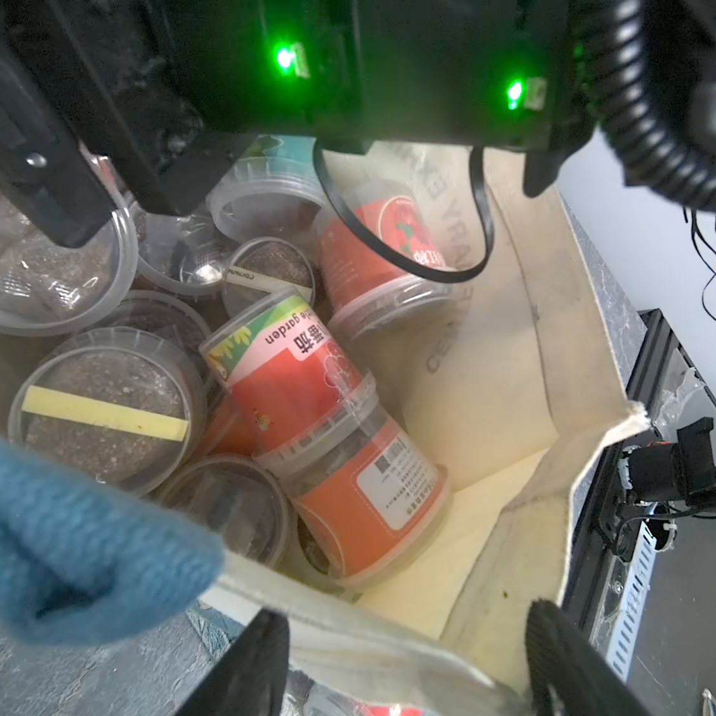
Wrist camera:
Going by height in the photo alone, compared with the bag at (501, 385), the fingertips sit lower.
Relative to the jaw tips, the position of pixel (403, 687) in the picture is lower.
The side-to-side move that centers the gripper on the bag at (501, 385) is 2.0 inches to the right.
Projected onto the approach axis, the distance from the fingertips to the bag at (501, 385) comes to 5.6 inches.
